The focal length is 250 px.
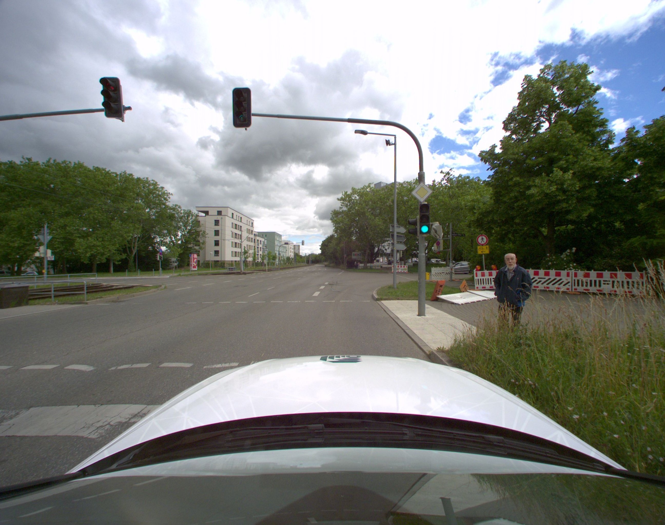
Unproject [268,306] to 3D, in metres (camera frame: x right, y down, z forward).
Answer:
(-2.45, 1.60, 8.84)

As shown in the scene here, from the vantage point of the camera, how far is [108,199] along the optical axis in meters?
6.68

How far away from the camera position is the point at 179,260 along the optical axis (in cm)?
6109

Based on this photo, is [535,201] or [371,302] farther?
[535,201]

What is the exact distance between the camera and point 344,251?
187 feet

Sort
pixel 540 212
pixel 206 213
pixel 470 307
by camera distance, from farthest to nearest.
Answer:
pixel 206 213, pixel 540 212, pixel 470 307

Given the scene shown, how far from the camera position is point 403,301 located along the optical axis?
9.41 meters

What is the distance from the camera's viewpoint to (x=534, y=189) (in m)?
11.3

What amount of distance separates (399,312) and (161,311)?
764 cm

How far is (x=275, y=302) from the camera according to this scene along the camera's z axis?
969cm

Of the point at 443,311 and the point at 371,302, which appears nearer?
the point at 443,311

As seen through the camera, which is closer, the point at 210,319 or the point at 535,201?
the point at 210,319

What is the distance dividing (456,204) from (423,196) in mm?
26683

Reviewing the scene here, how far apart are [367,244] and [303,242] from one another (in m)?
14.2

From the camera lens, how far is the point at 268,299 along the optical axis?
10.6 meters

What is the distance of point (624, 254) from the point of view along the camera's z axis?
10.8 metres

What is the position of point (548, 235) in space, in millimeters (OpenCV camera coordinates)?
(12132, -1440, 14282)

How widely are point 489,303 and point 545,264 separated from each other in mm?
13718

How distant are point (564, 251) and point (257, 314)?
17.4 m

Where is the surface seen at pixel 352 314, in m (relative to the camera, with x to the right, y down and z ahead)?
(0.46, 1.58, 7.44)

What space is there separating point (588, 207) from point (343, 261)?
2014 inches

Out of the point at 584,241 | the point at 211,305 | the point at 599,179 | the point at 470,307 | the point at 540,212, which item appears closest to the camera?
the point at 470,307

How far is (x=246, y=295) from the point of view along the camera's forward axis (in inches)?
463
